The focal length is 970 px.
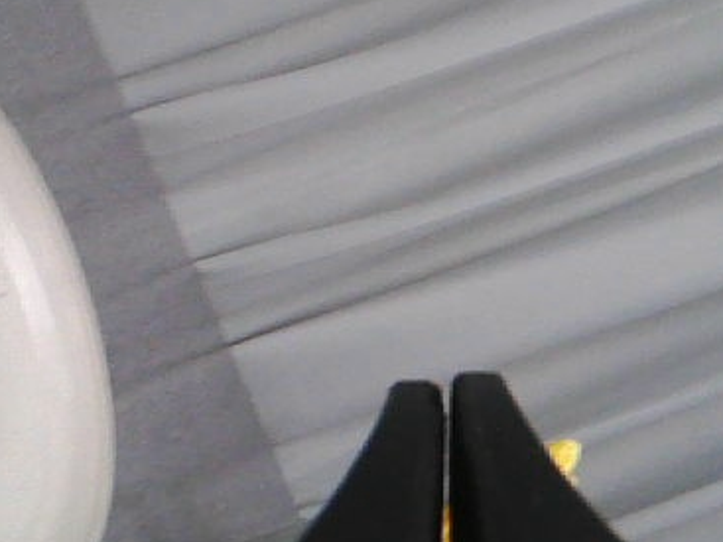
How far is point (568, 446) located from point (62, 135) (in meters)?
0.35

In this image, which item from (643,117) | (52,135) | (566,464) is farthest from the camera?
(643,117)

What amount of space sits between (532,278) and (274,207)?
235mm

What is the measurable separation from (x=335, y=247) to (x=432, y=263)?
93mm

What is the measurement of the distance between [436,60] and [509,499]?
0.70 metres

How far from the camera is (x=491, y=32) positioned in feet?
2.51

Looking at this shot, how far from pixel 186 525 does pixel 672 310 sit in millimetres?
516

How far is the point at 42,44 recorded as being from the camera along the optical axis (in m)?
0.62

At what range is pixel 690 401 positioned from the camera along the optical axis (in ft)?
3.06

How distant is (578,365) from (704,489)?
0.631 feet

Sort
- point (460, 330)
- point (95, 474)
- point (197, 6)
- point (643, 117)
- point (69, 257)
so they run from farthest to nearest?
point (460, 330), point (643, 117), point (197, 6), point (69, 257), point (95, 474)

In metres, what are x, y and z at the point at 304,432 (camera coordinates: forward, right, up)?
(0.917, -0.051, -0.148)

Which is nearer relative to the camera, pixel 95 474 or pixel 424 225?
pixel 95 474

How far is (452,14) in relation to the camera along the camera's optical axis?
0.75 m

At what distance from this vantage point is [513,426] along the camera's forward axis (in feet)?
0.33

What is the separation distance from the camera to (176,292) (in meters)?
0.74

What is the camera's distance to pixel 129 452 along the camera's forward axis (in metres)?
0.53

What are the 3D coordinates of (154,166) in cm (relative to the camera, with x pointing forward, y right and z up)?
(78.8, -16.4, 8.4)

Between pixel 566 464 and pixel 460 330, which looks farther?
pixel 460 330

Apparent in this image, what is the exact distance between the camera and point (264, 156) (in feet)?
2.65

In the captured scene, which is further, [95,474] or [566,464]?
[566,464]

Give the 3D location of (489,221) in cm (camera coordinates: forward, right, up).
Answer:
(84.2, 11.2, 4.3)

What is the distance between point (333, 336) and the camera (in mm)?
861
